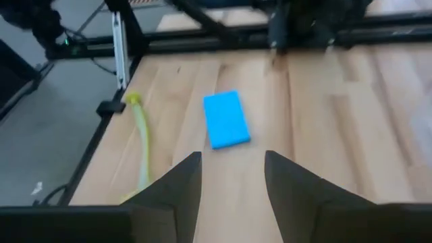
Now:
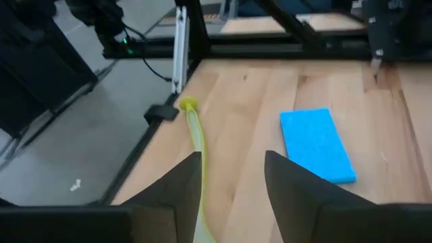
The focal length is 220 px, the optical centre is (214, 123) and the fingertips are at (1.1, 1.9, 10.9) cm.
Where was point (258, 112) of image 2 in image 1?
[189, 98]
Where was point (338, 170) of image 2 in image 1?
[238, 134]
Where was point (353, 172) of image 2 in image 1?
[247, 135]
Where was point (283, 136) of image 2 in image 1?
[205, 115]
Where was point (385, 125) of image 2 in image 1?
[275, 99]
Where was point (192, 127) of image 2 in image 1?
[137, 117]
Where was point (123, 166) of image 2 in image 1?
[80, 161]
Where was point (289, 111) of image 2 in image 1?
[211, 95]
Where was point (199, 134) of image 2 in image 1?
[143, 122]
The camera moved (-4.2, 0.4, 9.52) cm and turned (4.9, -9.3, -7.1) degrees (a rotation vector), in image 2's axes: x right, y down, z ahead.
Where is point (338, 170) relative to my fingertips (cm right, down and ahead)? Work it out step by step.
Same point in image 1: (238, 134)
Lens distortion: small
Without the rotation = (238, 134) rotated by (-4.9, 9.3, 7.1) degrees = (273, 159)
Parallax in x = 273 - 338 = -65 px
Pixels from centre = 273 - 214 = 59 px
Depth = (focal length · move right - pixels from centre · move ahead) / parallax = (220 · (-4.2) - 59 · 9.52) / (-65) = (-924 - 561.68) / (-65) = -1485.68 / (-65) = 22.9 cm
Right of the camera ≈ 13.1 cm
Down from the camera ≈ 5.0 cm
Offset = (right, down, depth) - fingertips = (13.1, 5.0, 22.9) - (1.1, 1.9, 10.9) = (12.0, 3.1, 12.0) cm
Between the fingers? no
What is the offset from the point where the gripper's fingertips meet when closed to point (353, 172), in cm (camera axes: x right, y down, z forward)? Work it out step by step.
Same point in image 1: (247, 135)
Lens distortion: small
Without the rotation = (247, 135) rotated by (-4.9, 9.3, 7.1) degrees = (282, 161)
Parallax in x = 282 - 353 = -71 px
Pixels from centre = 282 - 214 = 68 px
Depth = (focal length · move right - pixels from centre · move ahead) / parallax = (220 · (-4.2) - 68 · 9.52) / (-71) = (-924 - 647.36) / (-71) = -1571.36 / (-71) = 22.1 cm
Right of the camera ≈ 14.2 cm
Down from the camera ≈ 5.0 cm
Offset = (right, down, depth) - fingertips = (14.2, 5.0, 22.1) - (1.1, 1.9, 10.9) = (13.1, 3.1, 11.2) cm
Between the fingers? no
